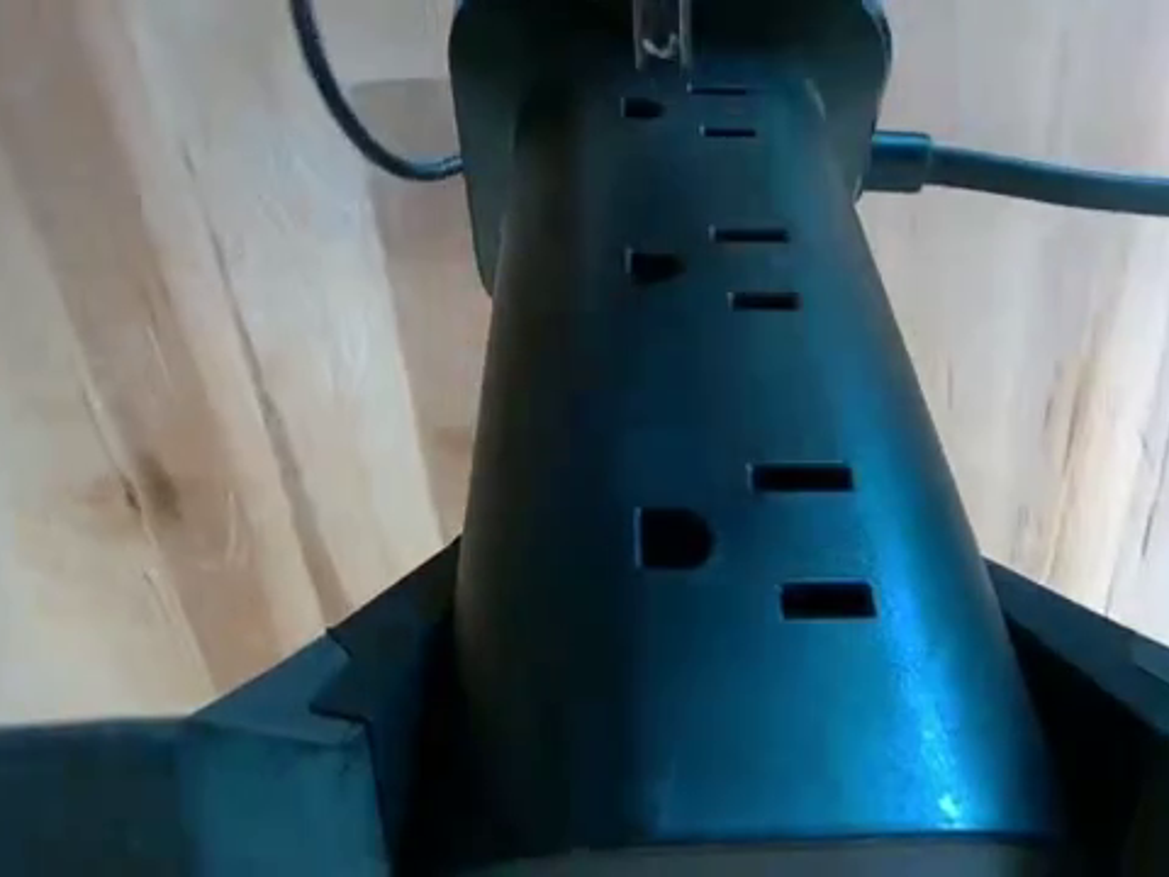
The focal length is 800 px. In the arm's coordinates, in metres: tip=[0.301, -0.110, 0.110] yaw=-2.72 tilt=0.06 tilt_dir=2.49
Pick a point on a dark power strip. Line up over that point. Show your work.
Dark power strip: at (707, 488)
Going straight down, the gripper lands at: (676, 335)
Error right in the image ≈ -0.007 m, ignoring height (the point only appears right of the landing spot because of the viewpoint)
Error up in the image ≈ 0.027 m, ignoring height (the point only appears below the landing spot because of the viewpoint)
Image right, in the arm's axes = (cos(yaw), sin(yaw)) = (cos(-2.72), sin(-2.72)) = (-0.912, -0.409)
Image up, in the arm's axes = (-sin(yaw), cos(yaw)) = (0.409, -0.912)
Move = error right × image right + error up × image up = -0.007 × (-0.912, -0.409) + 0.027 × (0.409, -0.912) = (0.017, -0.022) m
Goal = tip + move = (0.301, -0.110) + (0.017, -0.022) = (0.318, -0.132) m
Distance to move = √(0.017² + (-0.022)²) = 0.028 m
Lined up before the move (within 0.02 m)? 0.028 ≥ 0.02, so no
